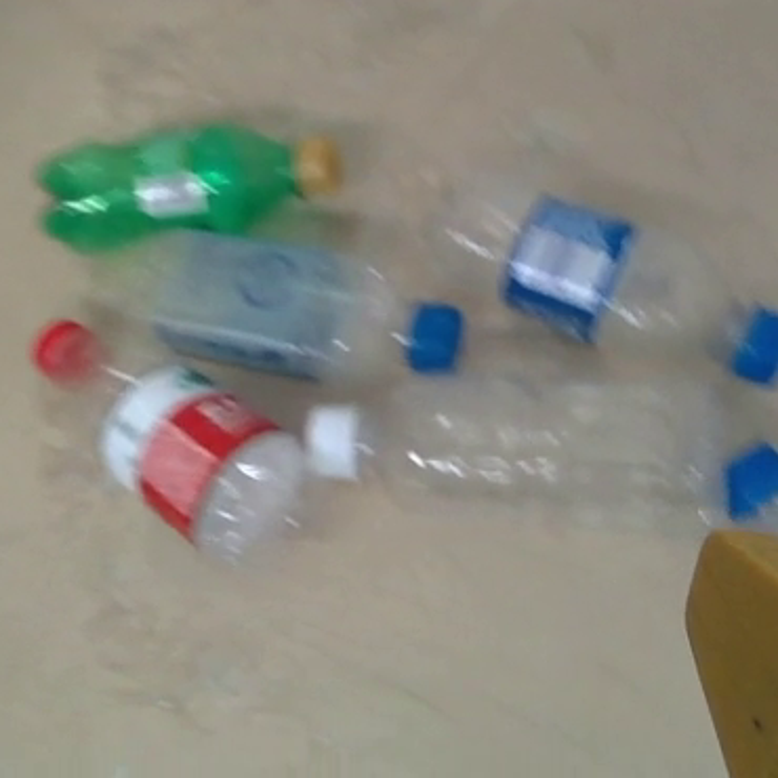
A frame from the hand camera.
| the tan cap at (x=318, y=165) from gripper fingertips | 0.329 m. |
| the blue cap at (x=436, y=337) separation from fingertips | 0.269 m. |
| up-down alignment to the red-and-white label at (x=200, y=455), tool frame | Down: 0.146 m. |
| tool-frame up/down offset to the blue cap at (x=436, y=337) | Down: 0.115 m. |
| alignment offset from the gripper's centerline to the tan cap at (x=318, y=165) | Left: 0.007 m, down: 0.066 m. |
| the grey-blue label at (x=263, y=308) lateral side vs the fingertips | Left. |
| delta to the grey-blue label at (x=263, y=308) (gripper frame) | Left: 0.031 m, down: 0.111 m, forward: 0.258 m. |
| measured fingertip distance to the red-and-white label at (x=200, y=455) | 0.252 m. |
